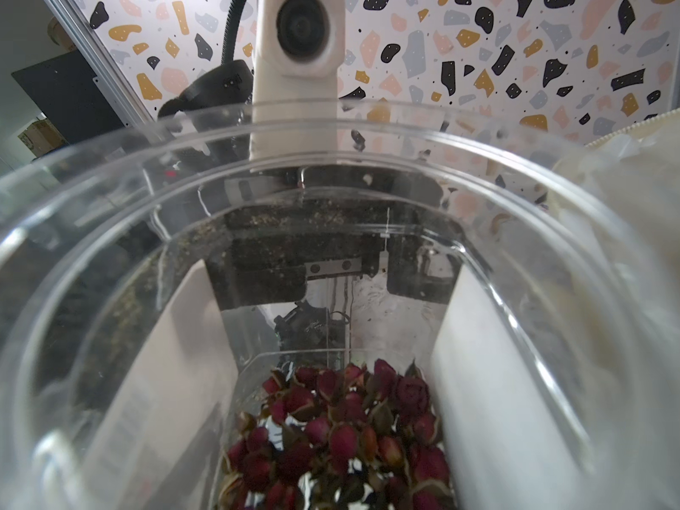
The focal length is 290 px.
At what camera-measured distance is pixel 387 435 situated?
3.32 inches

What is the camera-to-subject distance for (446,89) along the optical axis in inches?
23.17

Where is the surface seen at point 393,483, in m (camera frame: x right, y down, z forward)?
(0.014, 0.056, 0.076)

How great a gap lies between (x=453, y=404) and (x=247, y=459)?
2.26 inches

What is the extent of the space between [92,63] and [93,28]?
0.06 m

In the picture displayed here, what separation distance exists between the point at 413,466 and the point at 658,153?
0.27 meters

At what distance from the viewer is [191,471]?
67mm

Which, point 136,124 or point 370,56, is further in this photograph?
point 136,124

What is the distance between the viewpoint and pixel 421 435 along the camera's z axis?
83 millimetres

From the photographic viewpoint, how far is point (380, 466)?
0.08 metres

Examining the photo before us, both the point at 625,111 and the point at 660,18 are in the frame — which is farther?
the point at 625,111

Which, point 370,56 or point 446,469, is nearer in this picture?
point 446,469

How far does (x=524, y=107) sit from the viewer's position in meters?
0.59

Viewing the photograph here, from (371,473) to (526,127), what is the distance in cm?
67.6

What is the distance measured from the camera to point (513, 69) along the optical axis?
1.848 ft

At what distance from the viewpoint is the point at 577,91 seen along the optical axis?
57.3 centimetres

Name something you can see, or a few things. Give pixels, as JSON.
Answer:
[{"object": "moldy dried flower tea", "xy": [343, 437]}]

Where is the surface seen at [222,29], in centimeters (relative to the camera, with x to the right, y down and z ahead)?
(-23.3, -41.4, 55.5)
